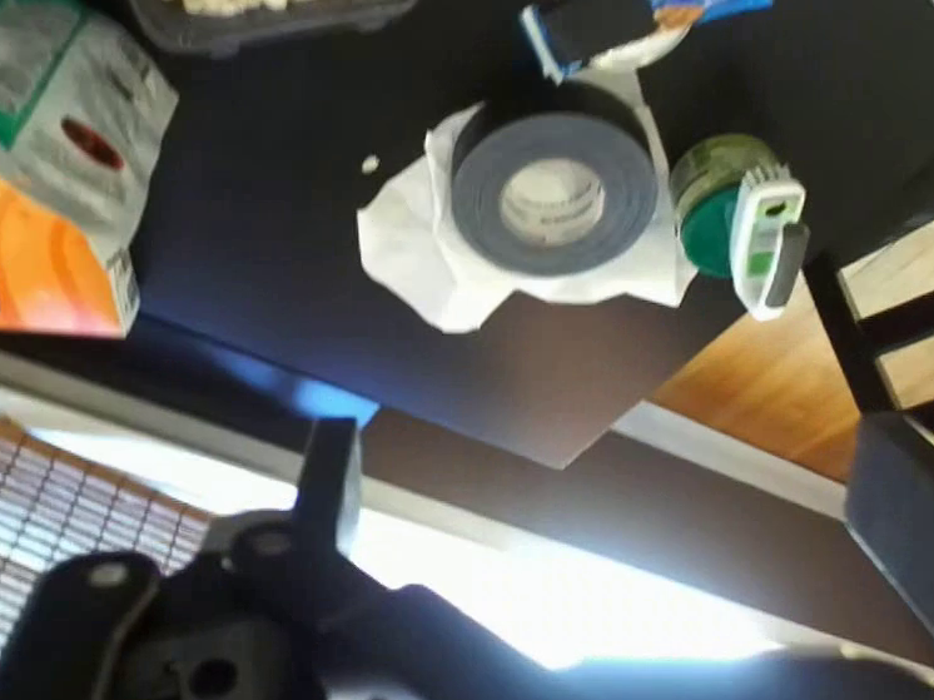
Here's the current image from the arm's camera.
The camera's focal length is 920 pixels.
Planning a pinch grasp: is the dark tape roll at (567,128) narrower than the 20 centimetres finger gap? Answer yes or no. yes
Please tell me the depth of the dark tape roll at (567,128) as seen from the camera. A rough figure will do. I'd say 25 inches.
